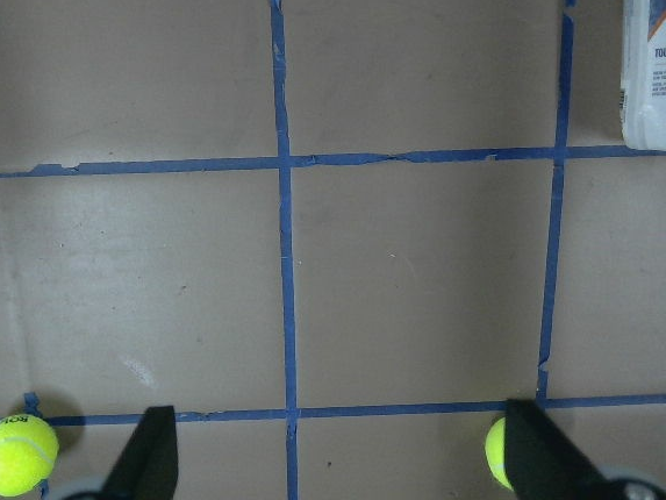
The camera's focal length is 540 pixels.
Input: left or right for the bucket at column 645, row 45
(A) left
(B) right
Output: (B) right
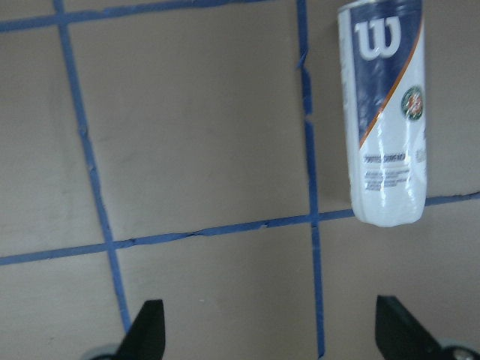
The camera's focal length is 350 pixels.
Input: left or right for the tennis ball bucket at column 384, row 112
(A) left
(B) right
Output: (B) right
